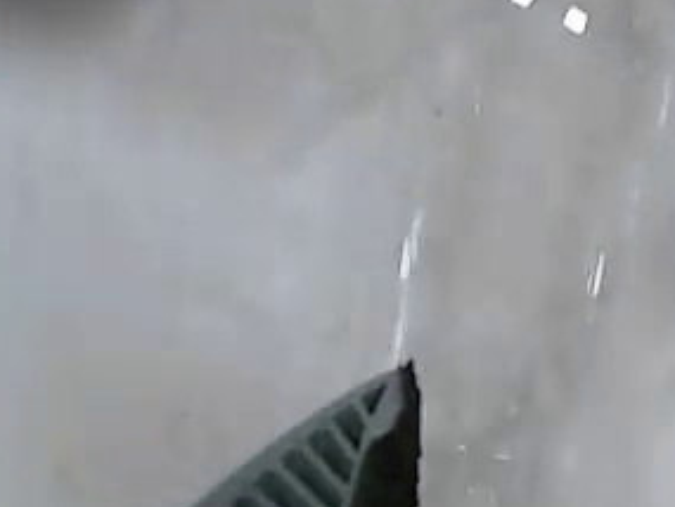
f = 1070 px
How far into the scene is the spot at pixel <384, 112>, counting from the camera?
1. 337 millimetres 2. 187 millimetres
2

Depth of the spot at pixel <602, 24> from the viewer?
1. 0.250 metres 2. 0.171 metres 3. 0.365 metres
2

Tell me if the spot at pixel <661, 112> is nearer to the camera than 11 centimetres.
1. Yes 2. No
2

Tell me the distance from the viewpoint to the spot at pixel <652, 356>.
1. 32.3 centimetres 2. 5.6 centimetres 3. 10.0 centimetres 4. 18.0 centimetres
4

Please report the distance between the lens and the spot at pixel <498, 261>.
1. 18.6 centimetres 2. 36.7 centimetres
1

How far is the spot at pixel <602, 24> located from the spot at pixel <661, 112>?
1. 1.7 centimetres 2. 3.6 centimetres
1

